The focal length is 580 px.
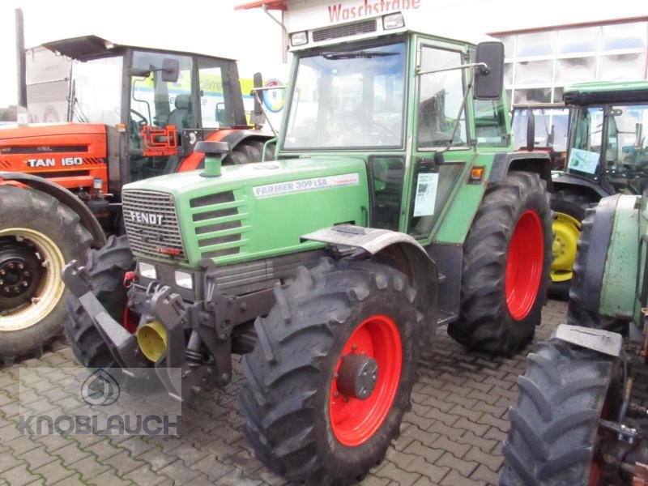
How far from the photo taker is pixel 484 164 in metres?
3.96

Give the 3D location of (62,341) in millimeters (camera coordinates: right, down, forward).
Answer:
(-2162, 815, 4766)

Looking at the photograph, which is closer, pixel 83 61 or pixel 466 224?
pixel 466 224

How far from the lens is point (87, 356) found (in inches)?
133

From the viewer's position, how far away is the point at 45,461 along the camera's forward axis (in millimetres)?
3068

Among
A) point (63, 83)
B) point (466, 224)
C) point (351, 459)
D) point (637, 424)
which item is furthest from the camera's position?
point (63, 83)

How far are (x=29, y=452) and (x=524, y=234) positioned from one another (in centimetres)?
377

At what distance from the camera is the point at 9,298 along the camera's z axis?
173 inches

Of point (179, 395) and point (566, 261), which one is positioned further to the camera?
point (566, 261)

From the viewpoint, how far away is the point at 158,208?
9.79ft

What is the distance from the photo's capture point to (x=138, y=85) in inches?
227

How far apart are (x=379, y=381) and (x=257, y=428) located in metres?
0.81

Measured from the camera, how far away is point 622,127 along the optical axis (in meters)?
5.84

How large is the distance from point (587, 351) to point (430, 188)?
1.66 metres

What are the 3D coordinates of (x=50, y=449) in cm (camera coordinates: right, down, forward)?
(-151, 114, 318)

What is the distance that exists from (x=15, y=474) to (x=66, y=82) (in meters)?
4.72

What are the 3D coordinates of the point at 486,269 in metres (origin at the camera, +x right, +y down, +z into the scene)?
(1.08, 0.17, 3.81)

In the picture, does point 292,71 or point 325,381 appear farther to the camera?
point 292,71

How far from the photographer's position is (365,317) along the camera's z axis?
2.75m

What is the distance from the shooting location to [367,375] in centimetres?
278

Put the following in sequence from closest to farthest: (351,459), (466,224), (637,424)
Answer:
(637,424) → (351,459) → (466,224)

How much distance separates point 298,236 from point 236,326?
1.97ft

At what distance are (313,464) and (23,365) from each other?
2867 mm
